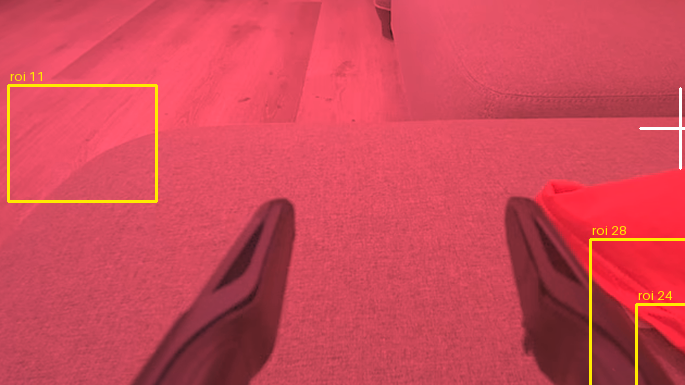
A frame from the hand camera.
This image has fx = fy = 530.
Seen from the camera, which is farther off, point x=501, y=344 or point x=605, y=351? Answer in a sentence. Of point x=501, y=344 and point x=605, y=351, the one with the larger depth is point x=501, y=344.
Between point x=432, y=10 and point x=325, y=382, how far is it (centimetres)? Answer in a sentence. Taking depth into account, point x=325, y=382 and point x=432, y=10 are 85.0 centimetres apart.
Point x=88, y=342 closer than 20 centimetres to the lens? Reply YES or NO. NO
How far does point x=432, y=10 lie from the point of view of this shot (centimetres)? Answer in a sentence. The z-distance from the camera to point x=432, y=10 is 95.8 centimetres.
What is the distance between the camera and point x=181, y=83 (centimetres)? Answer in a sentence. Point x=181, y=83 lies at roughly 156.2 centimetres from the camera.
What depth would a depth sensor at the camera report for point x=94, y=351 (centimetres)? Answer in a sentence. The camera is separated from point x=94, y=351 by 27.1 centimetres.
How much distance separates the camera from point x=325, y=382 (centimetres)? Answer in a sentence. Along the camera's viewing axis, point x=325, y=382 is 23.9 centimetres out.
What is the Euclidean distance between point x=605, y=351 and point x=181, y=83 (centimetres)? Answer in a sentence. Going straight from point x=605, y=351 to point x=181, y=83 covers 160.9 centimetres.
